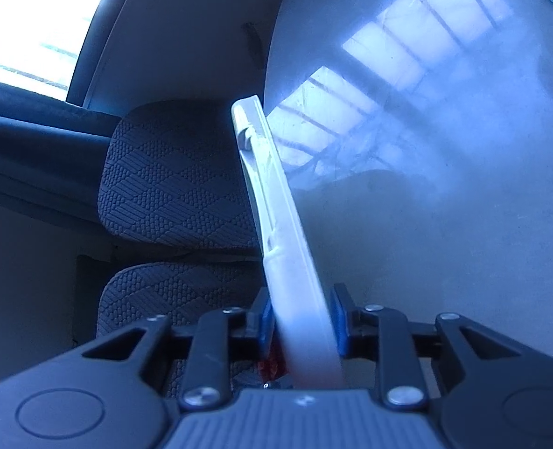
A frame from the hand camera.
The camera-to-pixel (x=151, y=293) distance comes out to 62.6 cm.
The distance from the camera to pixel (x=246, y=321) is 10.3 cm.
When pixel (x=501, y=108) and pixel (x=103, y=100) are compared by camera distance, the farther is pixel (x=103, y=100).
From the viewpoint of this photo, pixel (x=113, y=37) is 60.6 cm away.
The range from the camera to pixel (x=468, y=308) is 17.0 cm.
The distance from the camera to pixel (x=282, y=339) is 10.6 cm.
